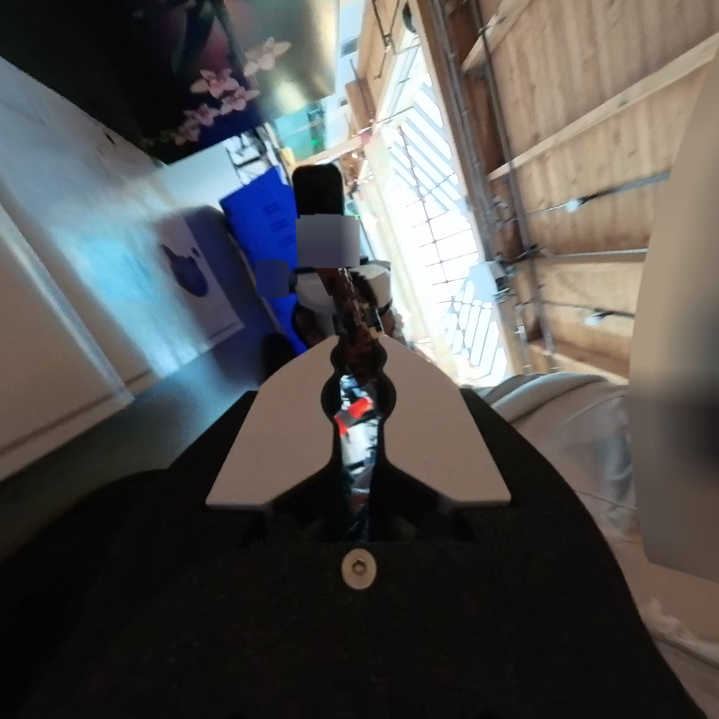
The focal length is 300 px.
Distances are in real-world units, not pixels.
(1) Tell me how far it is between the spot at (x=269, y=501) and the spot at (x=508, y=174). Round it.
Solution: 477 cm
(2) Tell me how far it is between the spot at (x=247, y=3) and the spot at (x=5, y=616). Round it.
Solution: 29 cm
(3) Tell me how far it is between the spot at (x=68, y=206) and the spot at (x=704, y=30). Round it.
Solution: 342 cm
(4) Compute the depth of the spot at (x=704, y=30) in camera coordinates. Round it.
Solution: 184 cm
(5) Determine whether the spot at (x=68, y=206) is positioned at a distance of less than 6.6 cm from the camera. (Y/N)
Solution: N
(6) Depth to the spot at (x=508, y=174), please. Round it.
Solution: 377 cm
